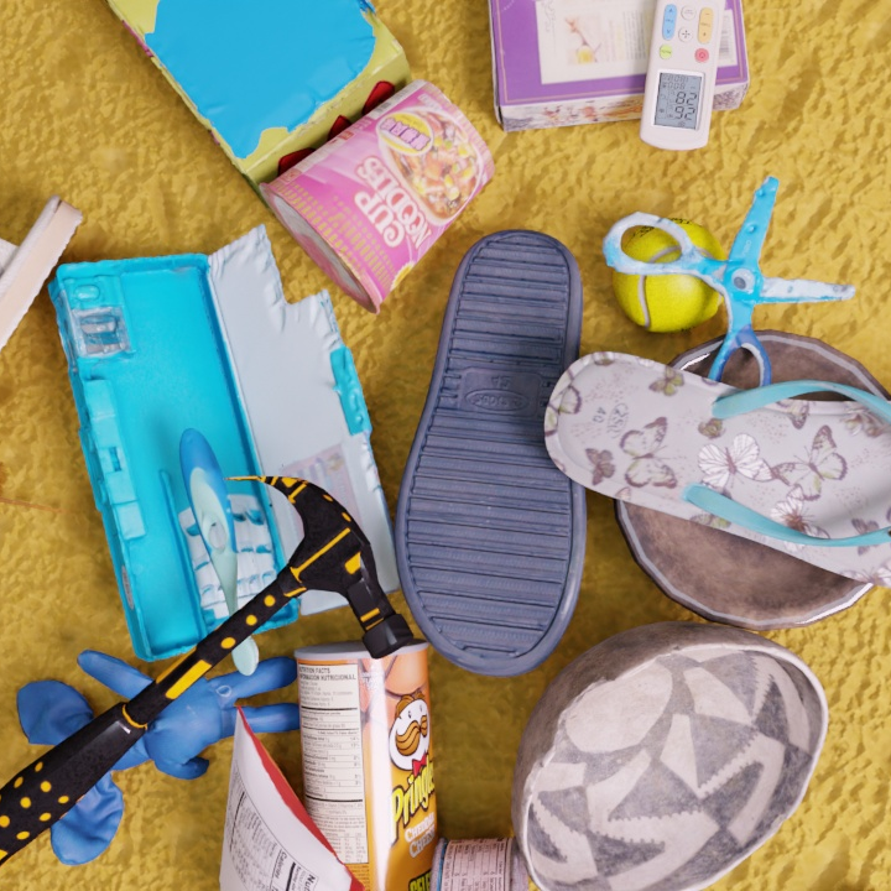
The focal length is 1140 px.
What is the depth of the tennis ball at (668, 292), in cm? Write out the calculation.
Edges: (614, 295), (720, 295)
Real size parallel to the image plane: about 6.0 cm
Size in pixels = 720 - 614 = 106 px
Distance from the camera = focal length * real size / size in pixels = 1140 * 6.0 / 106 = 64.5 cm
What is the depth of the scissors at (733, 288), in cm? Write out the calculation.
Edges: (620, 220), (768, 384)
Real size parallel to the image plane: about 11.7 cm
Size in pixels = sqrt((768 - 620)^2 + (384 - 220)^2) = 221 px
Distance from the camera = focal length * real size / size in pixels = 1140 * 11.7 / 221 = 60.4 cm
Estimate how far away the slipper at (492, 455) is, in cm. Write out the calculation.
Edges: (492, 234), (489, 675)
Real size parallel to the image plane: about 25.1 cm
Size in pixels = sqrt((492 - 489)^2 + (675 - 234)^2) = 441 px
Distance from the camera = focal length * real size / size in pixels = 1140 * 25.1 / 441 = 64.9 cm
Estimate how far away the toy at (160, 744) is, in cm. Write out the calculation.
Edges: (49, 831), (295, 675)
Real size parallel to the image plane: about 16.7 cm
Size in pixels = sqrt((295 - 49)^2 + (831 - 675)^2) = 291 px
Distance from the camera = focal length * real size / size in pixels = 1140 * 16.7 / 291 = 65.4 cm
